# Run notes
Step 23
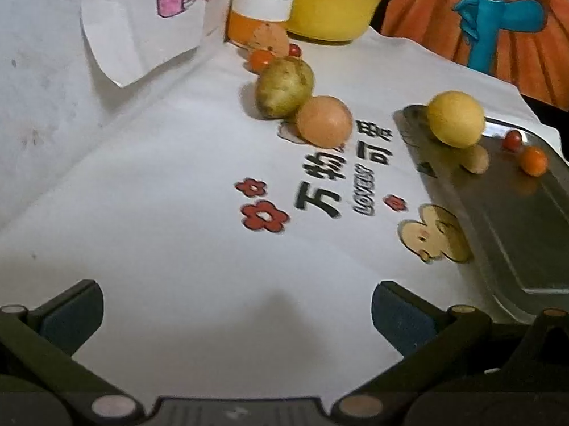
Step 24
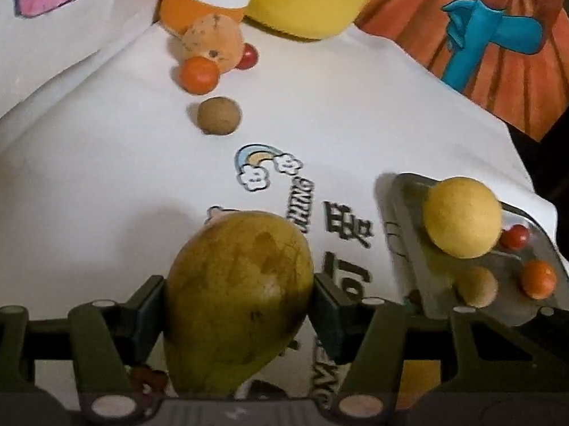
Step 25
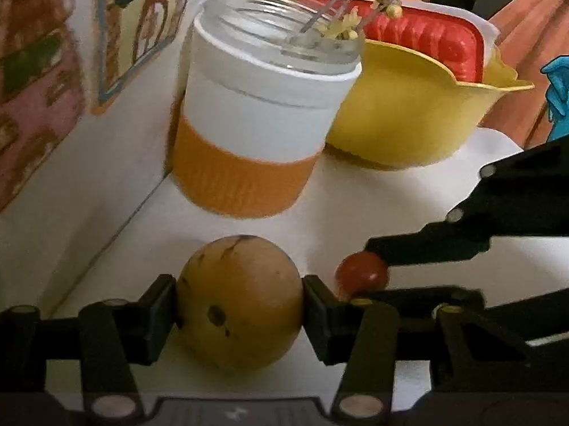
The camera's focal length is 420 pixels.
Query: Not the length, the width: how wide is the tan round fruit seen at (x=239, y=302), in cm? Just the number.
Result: 4.2
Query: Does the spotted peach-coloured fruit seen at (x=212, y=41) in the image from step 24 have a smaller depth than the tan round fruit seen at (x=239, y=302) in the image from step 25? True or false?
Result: False.
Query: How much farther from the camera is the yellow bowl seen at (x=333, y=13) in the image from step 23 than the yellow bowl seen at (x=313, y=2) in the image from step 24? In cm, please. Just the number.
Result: 15.9
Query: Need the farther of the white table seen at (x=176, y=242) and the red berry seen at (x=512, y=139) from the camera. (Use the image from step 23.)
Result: red berry
